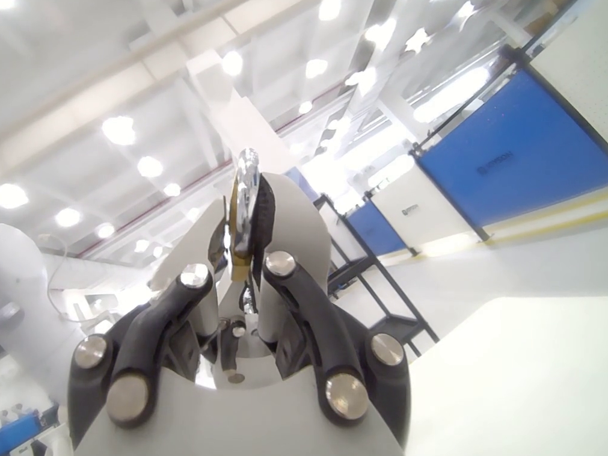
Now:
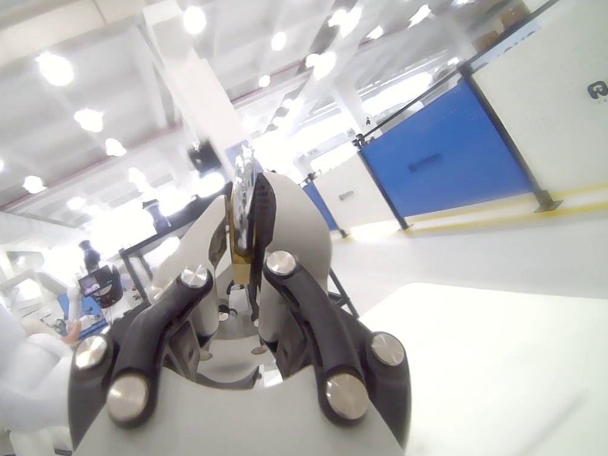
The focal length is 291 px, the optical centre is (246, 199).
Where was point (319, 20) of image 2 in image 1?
[354, 39]
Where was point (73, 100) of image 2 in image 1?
[134, 152]
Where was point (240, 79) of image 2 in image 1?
[282, 109]
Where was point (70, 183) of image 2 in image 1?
[136, 227]
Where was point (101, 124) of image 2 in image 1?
[160, 170]
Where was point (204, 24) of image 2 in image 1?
[241, 65]
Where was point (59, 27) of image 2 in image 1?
[117, 91]
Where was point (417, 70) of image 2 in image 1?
[469, 68]
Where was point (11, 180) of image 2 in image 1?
[87, 230]
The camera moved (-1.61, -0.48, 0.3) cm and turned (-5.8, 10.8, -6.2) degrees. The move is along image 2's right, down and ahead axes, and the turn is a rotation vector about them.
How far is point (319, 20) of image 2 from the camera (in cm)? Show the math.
In image 1: (354, 39)
Lens distortion: small
Without the rotation = (354, 39) rotated by (5.8, -10.8, 6.2) degrees = (317, 19)
Parallax in x = 317 − 319 = -2 px, too small to triangulate
Depth by eye ≈ 382.8 cm
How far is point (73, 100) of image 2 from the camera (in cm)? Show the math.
In image 1: (134, 152)
Lens distortion: small
Without the rotation = (134, 152) rotated by (5.8, -10.8, 6.2) degrees = (70, 98)
Parallax in x = 70 − 73 = -3 px, too small to triangulate
Depth by eye ≈ 319.4 cm
